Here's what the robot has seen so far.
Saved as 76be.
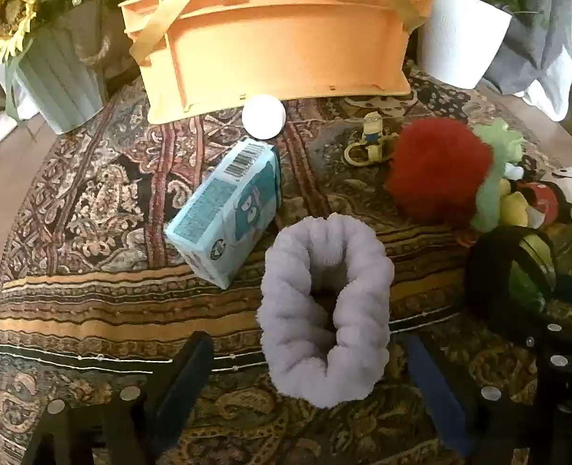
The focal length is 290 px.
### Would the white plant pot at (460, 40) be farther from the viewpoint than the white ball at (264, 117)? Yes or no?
yes

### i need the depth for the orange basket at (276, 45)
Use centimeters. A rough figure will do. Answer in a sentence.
Judging by eye, the orange basket at (276, 45) is 23 centimeters from the camera.

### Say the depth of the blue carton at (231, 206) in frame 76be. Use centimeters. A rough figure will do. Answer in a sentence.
From the lens, the blue carton at (231, 206) in frame 76be is about 14 centimeters away.

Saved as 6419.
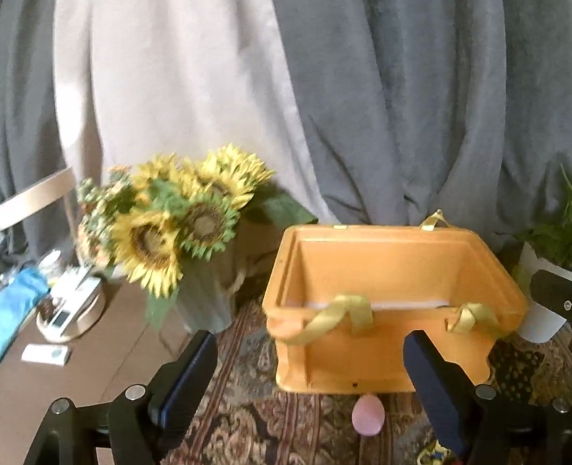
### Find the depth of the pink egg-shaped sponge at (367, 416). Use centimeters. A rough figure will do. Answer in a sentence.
The image puts the pink egg-shaped sponge at (367, 416) at a depth of 26 centimeters.

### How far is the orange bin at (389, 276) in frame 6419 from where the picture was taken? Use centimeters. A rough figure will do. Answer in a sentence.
The orange bin at (389, 276) in frame 6419 appears at a camera distance of 43 centimeters.

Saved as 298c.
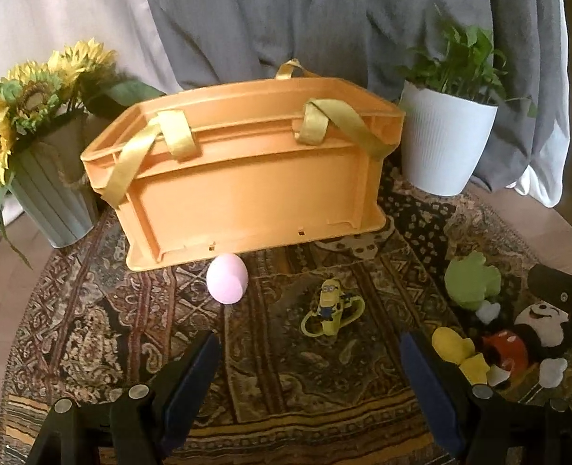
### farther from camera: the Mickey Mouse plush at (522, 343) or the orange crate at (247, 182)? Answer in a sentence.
Of the Mickey Mouse plush at (522, 343) and the orange crate at (247, 182), the more distant from the viewpoint is the orange crate.

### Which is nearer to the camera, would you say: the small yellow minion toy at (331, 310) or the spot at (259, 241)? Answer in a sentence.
Weighing the small yellow minion toy at (331, 310) against the spot at (259, 241) for camera distance, the nearer is the small yellow minion toy at (331, 310).

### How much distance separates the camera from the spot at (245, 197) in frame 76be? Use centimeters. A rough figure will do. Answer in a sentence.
The spot at (245, 197) in frame 76be lies at roughly 14 centimeters from the camera.

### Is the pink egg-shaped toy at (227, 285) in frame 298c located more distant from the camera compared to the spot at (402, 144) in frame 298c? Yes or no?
no

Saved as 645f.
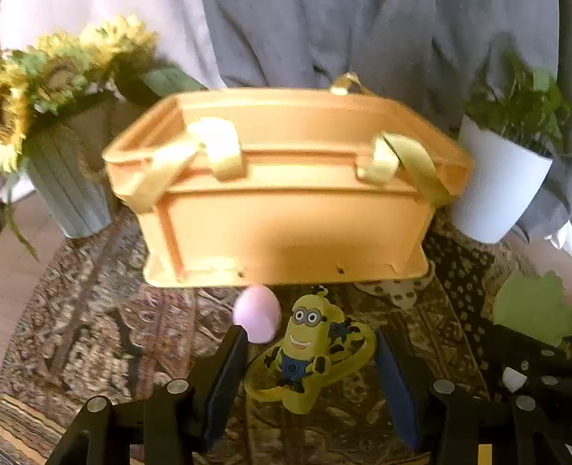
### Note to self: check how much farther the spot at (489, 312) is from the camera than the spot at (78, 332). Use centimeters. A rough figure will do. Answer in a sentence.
How much farther the spot at (489, 312) is than the spot at (78, 332) from the camera: 3 centimeters.

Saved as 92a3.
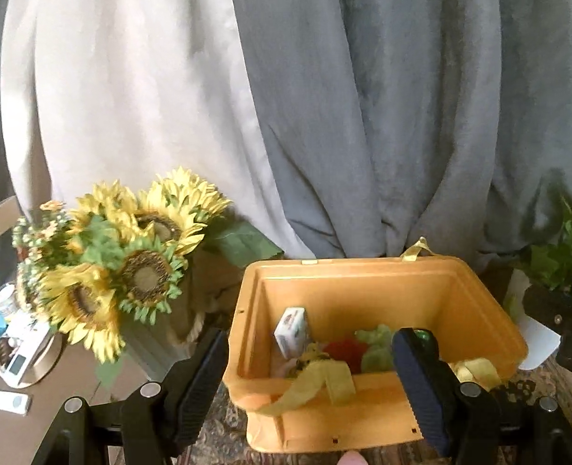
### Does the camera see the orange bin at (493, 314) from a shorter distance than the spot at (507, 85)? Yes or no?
yes

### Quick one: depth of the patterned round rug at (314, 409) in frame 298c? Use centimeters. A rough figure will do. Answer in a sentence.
The patterned round rug at (314, 409) in frame 298c sits 18 centimeters from the camera.

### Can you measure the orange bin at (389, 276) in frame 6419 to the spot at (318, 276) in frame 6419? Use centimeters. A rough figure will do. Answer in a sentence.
The orange bin at (389, 276) in frame 6419 and the spot at (318, 276) in frame 6419 are 11 centimeters apart.

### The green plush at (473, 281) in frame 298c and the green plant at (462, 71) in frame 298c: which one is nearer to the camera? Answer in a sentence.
For the green plush at (473, 281) in frame 298c versus the green plant at (462, 71) in frame 298c, closer to the camera is the green plush.

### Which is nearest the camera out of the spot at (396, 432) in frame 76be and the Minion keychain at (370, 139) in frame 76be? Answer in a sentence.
Comparing how far the spot at (396, 432) in frame 76be and the Minion keychain at (370, 139) in frame 76be are from the camera, the nearer is the spot at (396, 432) in frame 76be.

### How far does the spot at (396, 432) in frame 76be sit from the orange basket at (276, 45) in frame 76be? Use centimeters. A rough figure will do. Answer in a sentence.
The straight-line distance between the orange basket at (276, 45) in frame 76be and the spot at (396, 432) in frame 76be is 31 centimeters.

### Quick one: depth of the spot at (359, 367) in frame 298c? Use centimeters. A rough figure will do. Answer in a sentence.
The range from the camera to the spot at (359, 367) in frame 298c is 20 centimeters.

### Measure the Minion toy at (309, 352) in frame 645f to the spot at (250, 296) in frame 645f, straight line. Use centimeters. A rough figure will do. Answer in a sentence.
The Minion toy at (309, 352) in frame 645f and the spot at (250, 296) in frame 645f are 14 centimeters apart.

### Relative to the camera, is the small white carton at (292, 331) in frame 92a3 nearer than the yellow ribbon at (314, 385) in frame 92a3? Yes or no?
no

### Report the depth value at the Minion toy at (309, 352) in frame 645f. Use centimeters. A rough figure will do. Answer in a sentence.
The Minion toy at (309, 352) in frame 645f is at a depth of 9 centimeters.

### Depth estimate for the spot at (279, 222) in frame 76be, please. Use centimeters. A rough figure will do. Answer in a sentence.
The depth of the spot at (279, 222) in frame 76be is 19 centimeters.

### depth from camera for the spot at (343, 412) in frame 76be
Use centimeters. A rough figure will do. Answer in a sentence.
The image puts the spot at (343, 412) in frame 76be at a depth of 12 centimeters.

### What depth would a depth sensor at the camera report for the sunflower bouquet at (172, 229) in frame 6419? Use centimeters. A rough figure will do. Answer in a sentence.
The distance between the lens and the sunflower bouquet at (172, 229) in frame 6419 is 27 centimeters.

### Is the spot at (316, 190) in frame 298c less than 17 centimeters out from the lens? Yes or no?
no

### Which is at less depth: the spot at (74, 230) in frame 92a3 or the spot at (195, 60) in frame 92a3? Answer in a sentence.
When the spot at (74, 230) in frame 92a3 and the spot at (195, 60) in frame 92a3 are compared by distance to the camera, the closer is the spot at (74, 230) in frame 92a3.

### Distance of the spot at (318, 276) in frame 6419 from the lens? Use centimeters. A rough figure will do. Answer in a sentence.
The camera sees the spot at (318, 276) in frame 6419 at a depth of 45 centimeters.

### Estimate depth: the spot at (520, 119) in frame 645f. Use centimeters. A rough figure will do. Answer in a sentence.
Seen from the camera, the spot at (520, 119) in frame 645f lies at a depth of 25 centimeters.

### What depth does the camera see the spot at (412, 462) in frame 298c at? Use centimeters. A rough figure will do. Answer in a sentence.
In camera coordinates, the spot at (412, 462) in frame 298c has a depth of 14 centimeters.

